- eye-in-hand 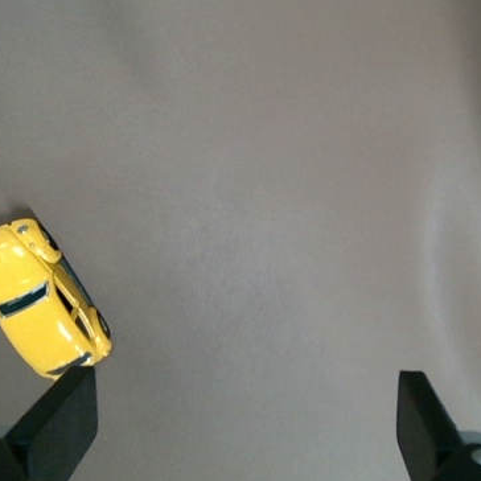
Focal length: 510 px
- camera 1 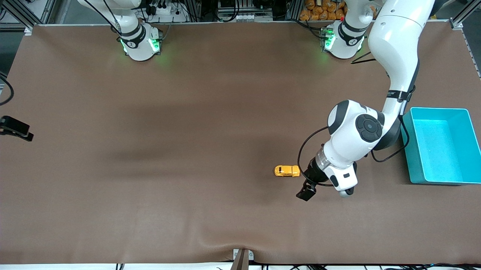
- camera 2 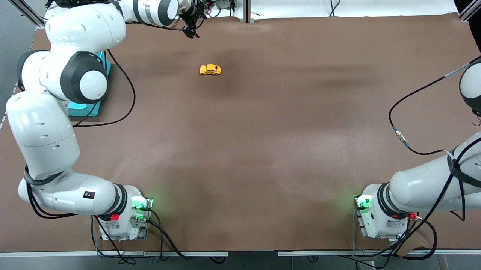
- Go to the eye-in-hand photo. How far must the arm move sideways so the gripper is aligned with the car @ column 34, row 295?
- That's 12.8 cm left.
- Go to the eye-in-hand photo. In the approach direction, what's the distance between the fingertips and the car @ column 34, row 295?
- 12.3 cm more.
